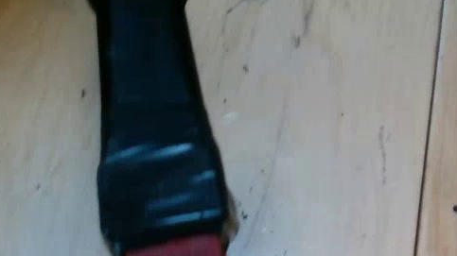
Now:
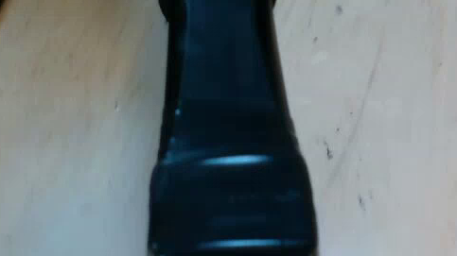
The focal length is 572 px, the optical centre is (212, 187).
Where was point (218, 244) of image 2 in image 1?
moved
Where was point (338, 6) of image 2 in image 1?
[244, 65]
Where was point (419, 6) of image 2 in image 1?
[320, 57]
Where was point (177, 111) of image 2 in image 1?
moved
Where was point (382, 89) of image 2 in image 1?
[290, 144]
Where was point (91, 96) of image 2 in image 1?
[14, 180]
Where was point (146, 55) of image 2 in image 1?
[64, 132]
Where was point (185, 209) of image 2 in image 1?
moved
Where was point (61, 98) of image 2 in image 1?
out of view
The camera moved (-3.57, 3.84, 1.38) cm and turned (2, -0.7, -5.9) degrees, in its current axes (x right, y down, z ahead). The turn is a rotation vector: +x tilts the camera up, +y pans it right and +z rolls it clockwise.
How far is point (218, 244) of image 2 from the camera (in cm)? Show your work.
In image 1: it moved, so can't triangulate
Depth by eye ≈ 8.8 cm
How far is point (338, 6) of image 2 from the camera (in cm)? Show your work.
In image 1: (244, 65)
Lens distortion: small
With the camera's turn undone = (244, 65) rotated by (-2, 0.7, 5.9) degrees = (262, 90)
Disparity in y = 90 - 6 = 84 px
Pixels from centre = 90 - 187 = -97 px
Depth = (focal length × move down - pixels from centre × move ahead) / disparity = (572 × 3.84 - (-97) × 1.38) / 84 = (2196.48 - (-133.86)) / 84 = 2330.34 / 84 = 27.7 cm
